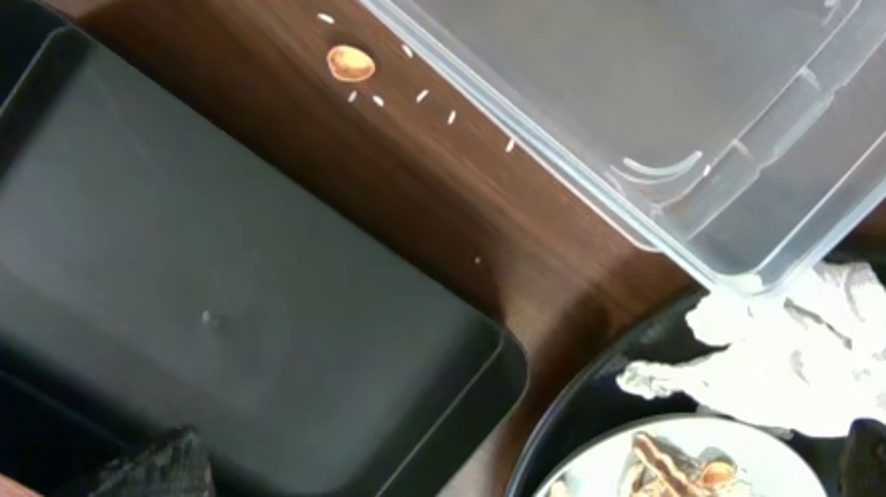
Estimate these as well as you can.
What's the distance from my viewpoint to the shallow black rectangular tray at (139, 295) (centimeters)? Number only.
31.2
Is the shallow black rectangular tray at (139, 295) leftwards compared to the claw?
yes
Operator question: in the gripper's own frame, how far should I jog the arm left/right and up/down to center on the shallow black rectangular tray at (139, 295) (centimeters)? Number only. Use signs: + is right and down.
[-19.0, 9.5]
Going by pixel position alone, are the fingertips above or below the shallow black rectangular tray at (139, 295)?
below
